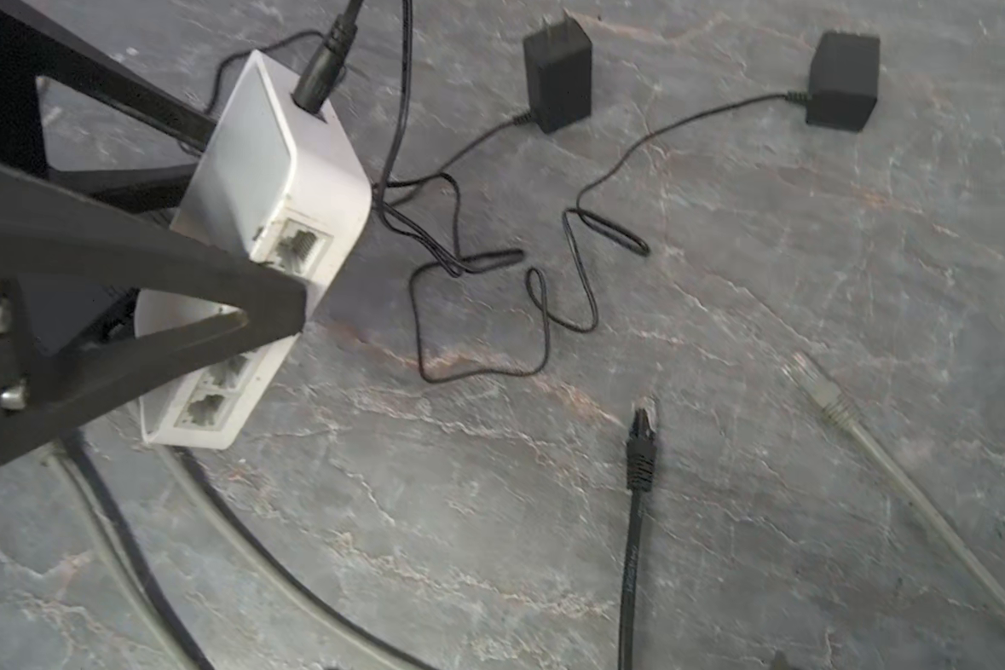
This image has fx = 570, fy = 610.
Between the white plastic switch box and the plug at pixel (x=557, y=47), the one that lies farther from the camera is the plug.
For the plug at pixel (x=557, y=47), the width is 3.9 cm.
